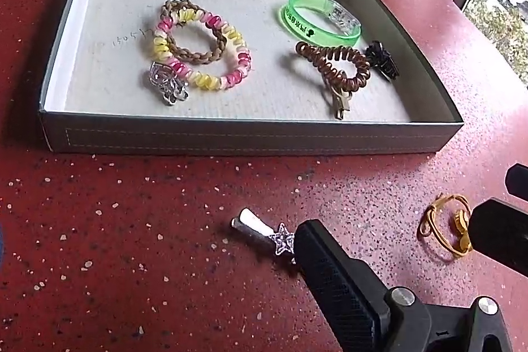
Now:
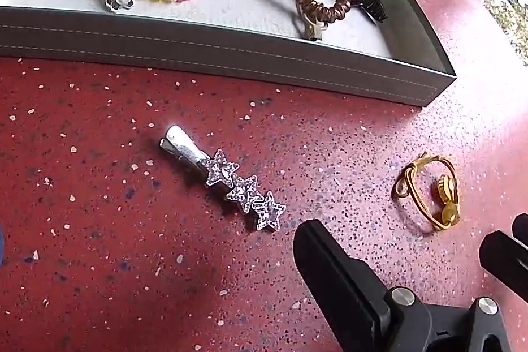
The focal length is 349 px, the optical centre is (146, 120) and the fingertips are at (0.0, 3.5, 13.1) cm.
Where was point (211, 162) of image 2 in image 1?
[277, 236]
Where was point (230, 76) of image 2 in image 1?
[278, 155]
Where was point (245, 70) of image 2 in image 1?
[291, 150]
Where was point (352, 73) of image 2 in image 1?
[378, 139]
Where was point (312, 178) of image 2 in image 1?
[353, 234]
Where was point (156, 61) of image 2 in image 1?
[217, 151]
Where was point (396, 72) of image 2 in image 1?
[413, 131]
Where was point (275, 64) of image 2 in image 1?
[315, 142]
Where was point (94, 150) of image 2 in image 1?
[178, 236]
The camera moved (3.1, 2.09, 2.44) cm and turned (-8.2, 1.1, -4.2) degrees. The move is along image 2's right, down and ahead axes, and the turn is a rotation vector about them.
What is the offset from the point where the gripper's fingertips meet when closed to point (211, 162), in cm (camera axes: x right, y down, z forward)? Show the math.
Same point in image 1: (277, 236)
Lens distortion: too large to triangulate
Depth ~ 14.0 cm
Right of the camera = (x - centre x) * depth / focal length = (211 - 146) * 14.0 / 349 = 2.6 cm
Down from the camera = (y - centre y) * depth / focal length = (162 - 120) * 14.0 / 349 = 1.7 cm
Offset = (right, down, depth) - fingertips = (2.6, 1.7, 14.0) - (0.0, 3.5, 13.1) = (2.6, -1.8, 0.9) cm
Between the fingers? maybe
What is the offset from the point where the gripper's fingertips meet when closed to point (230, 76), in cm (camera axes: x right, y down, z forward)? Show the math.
Same point in image 1: (278, 155)
Lens distortion: too large to triangulate
Depth ~ 17.4 cm
Right of the camera ~ 4.3 cm
Down from the camera ~ -2.3 cm
Offset = (right, down, depth) - fingertips = (4.3, -2.3, 17.4) - (0.0, 3.5, 13.1) = (4.3, -5.8, 4.3) cm
Between the fingers? no
